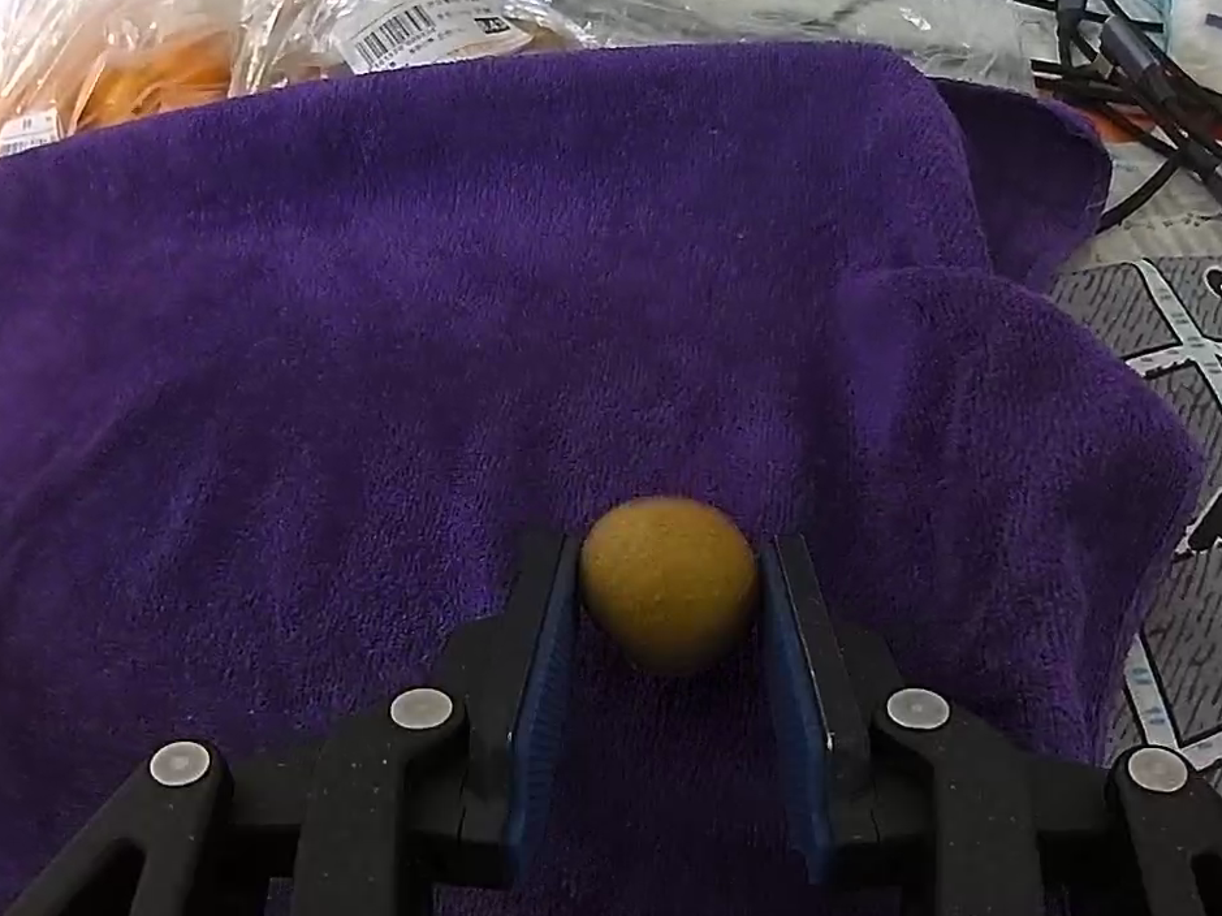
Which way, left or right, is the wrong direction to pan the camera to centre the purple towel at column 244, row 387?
right

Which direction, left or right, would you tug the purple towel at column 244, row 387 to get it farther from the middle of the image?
left

